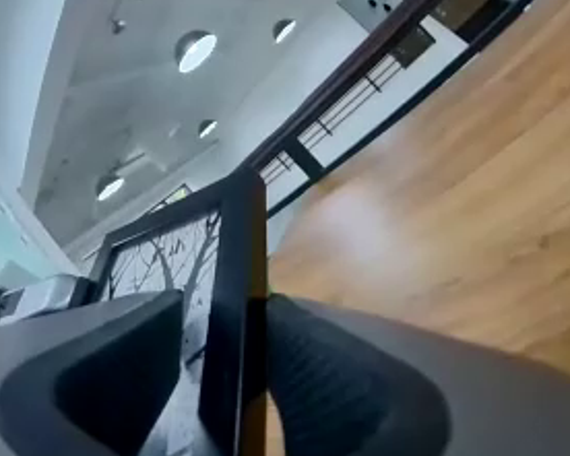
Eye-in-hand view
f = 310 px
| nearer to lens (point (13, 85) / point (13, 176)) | point (13, 85) |
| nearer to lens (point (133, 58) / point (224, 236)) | point (224, 236) |
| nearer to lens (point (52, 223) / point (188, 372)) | point (188, 372) |
